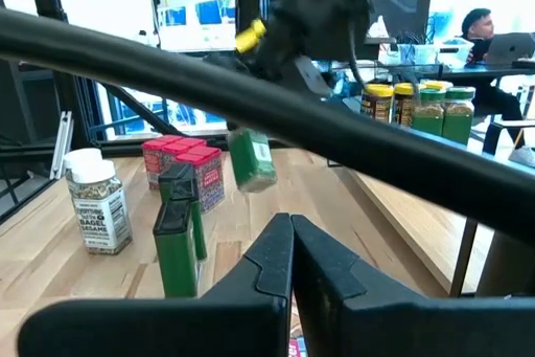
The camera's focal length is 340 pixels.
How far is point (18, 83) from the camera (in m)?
2.364
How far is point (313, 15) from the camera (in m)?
0.335
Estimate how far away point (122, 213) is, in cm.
40.9
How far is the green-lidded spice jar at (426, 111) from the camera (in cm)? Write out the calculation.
Real size ≈ 4.2 cm
Opposite edges: (414, 110), (443, 113)
Apparent size = √((443 - 414)² + (113 - 110)²) = 29 px
Depth = focal length · real size / apparent size = 340 · 4.2 / 29 = 49.2 cm
